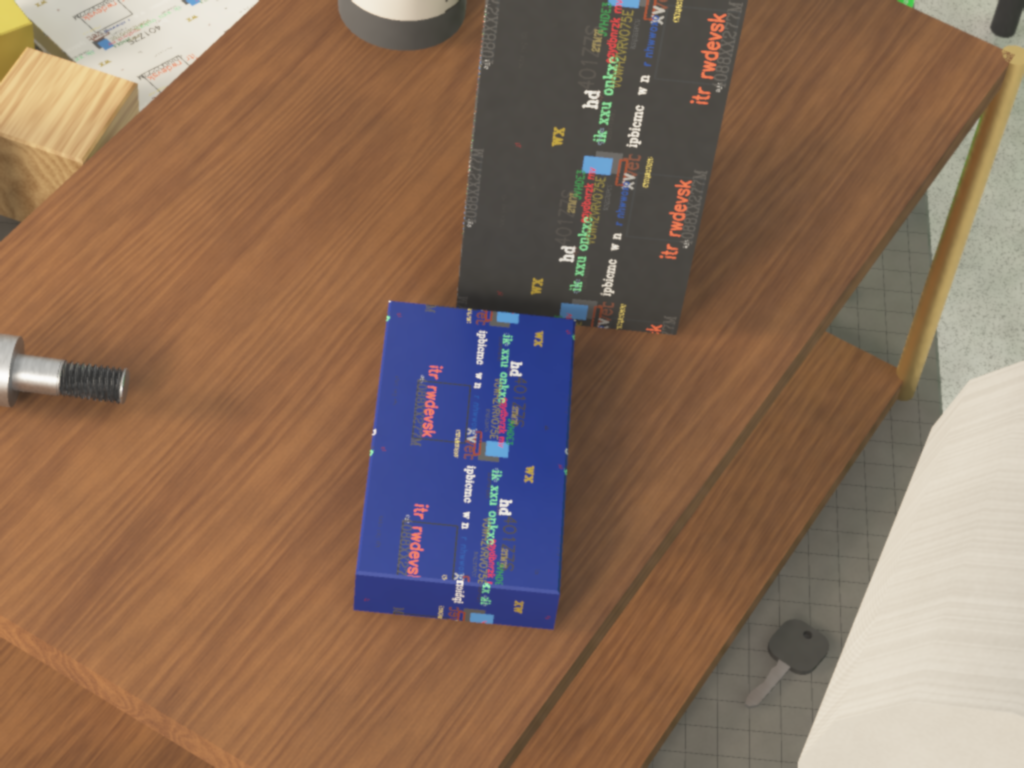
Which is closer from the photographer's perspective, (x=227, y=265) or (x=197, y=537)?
(x=197, y=537)

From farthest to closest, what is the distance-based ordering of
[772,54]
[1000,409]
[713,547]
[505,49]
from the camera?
[713,547] → [772,54] → [505,49] → [1000,409]

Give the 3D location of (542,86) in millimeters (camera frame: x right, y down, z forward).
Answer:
(9, -90, 734)

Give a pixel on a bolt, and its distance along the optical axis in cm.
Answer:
[55,376], 76.6 cm

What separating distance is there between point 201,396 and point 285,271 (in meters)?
0.06

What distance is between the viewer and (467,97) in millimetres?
883

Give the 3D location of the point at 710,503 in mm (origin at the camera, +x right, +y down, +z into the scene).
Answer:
(83, 50, 1017)

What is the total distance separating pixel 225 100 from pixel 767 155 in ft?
0.64

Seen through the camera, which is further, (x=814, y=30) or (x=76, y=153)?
(x=76, y=153)

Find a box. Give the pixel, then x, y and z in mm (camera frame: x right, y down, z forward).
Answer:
[468, 467], at (-13, 26, 752)

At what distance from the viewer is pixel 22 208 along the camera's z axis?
3.579ft

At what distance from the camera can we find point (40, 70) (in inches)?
42.70

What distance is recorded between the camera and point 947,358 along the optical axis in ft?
7.63

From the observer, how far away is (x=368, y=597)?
733 millimetres

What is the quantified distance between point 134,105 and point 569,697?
0.34 metres

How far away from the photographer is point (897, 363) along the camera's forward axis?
3.582ft

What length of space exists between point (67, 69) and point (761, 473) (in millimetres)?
357

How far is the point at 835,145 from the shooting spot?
0.88m

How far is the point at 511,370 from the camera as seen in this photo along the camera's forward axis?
2.551 feet
